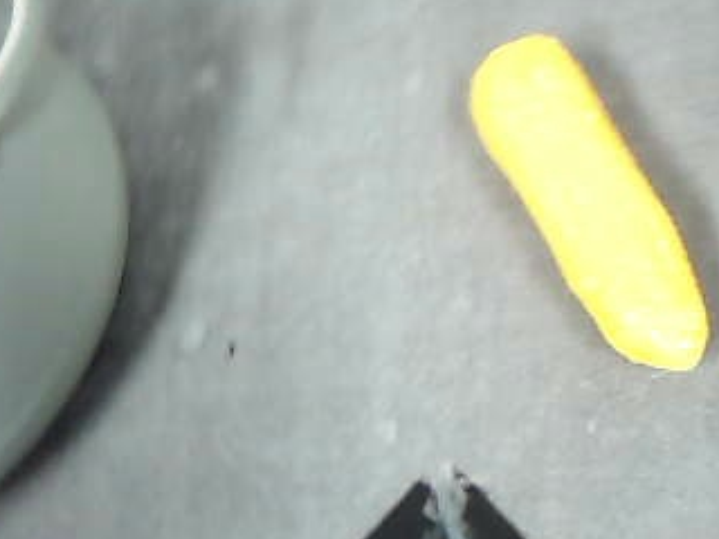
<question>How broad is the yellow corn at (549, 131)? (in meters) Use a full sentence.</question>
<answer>The estimated width of the yellow corn at (549, 131) is 0.038 meters.</answer>
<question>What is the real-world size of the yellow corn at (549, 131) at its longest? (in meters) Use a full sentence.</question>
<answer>The overall length of the yellow corn at (549, 131) works out to 0.130 meters.</answer>
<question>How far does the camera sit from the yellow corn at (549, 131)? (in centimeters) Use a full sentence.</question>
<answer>From the viewpoint of this photo, the yellow corn at (549, 131) is 33.7 centimeters away.</answer>
